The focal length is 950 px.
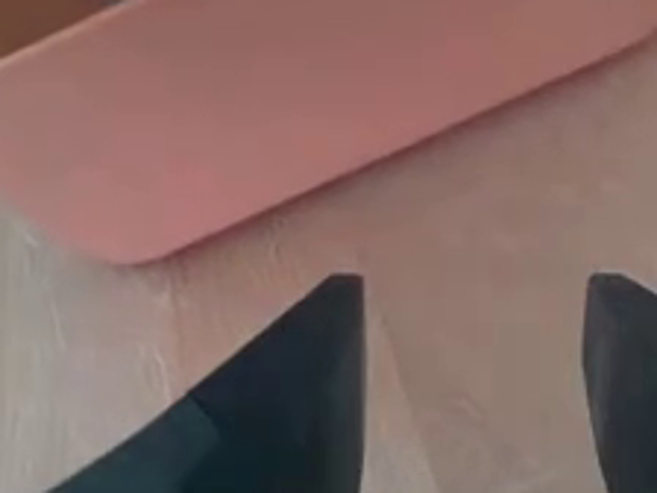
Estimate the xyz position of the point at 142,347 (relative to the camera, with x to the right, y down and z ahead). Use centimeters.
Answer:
(-4.5, 2.4, 23.9)

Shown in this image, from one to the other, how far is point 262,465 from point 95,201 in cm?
17.0

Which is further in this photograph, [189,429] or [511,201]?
[511,201]

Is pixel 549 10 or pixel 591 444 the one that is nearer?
pixel 591 444

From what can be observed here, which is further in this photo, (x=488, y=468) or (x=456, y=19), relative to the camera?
(x=456, y=19)

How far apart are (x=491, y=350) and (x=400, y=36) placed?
7.2 centimetres

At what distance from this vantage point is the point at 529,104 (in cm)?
24.1

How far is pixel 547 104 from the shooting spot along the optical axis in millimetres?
239

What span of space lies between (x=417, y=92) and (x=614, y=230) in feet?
0.186

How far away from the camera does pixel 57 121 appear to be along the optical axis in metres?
0.203

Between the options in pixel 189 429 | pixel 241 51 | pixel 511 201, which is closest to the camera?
pixel 189 429

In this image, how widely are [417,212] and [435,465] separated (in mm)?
66

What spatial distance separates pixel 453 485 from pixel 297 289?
66 mm

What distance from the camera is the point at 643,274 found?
0.199 m

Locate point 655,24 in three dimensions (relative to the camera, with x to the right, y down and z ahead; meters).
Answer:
(0.083, -0.056, 0.233)

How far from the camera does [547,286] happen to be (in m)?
0.206

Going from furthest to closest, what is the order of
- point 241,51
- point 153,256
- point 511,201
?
point 153,256 > point 511,201 > point 241,51

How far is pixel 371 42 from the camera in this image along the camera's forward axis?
209 millimetres

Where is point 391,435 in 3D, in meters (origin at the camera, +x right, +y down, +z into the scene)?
(0.013, 0.038, 0.198)

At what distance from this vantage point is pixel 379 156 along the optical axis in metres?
0.242

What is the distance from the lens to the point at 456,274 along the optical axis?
217 mm

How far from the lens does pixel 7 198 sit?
21.9cm

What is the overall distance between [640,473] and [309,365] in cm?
3.7
